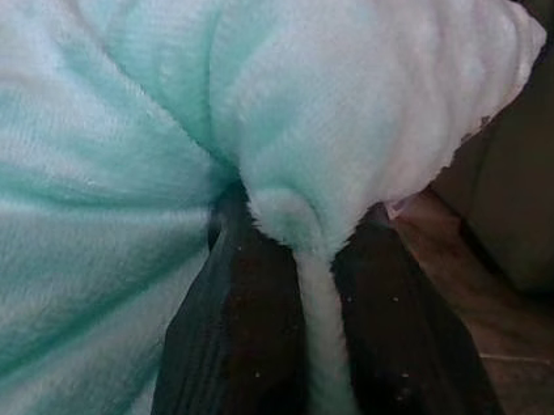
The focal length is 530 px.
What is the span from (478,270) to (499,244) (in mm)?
70

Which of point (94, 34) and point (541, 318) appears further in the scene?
point (541, 318)

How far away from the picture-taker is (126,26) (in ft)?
0.290

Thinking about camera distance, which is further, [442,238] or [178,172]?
[442,238]

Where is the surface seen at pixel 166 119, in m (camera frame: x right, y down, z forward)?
(-0.018, -0.015, 0.086)

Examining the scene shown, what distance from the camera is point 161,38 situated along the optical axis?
8.4 centimetres

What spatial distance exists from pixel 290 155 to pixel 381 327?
0.081 ft

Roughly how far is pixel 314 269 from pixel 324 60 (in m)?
0.028

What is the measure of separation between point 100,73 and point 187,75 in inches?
0.66

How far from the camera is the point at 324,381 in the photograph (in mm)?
66

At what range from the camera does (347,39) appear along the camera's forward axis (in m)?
0.074

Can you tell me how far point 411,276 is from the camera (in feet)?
0.221

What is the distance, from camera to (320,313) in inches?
2.64

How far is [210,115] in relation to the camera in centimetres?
8.4

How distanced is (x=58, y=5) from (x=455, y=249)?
2.990ft

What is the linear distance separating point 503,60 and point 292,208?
7.4 centimetres

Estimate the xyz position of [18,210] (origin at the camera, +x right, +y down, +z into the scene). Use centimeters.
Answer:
(-3.9, 0.0, 7.9)

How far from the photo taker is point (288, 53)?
0.239 ft

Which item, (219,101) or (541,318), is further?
(541,318)

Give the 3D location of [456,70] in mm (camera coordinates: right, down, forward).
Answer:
(33, -25, 96)

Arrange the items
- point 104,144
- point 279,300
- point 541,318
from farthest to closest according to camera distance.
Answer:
1. point 541,318
2. point 104,144
3. point 279,300

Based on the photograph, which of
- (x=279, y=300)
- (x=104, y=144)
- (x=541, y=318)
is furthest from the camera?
(x=541, y=318)

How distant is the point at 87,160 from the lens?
0.278 feet
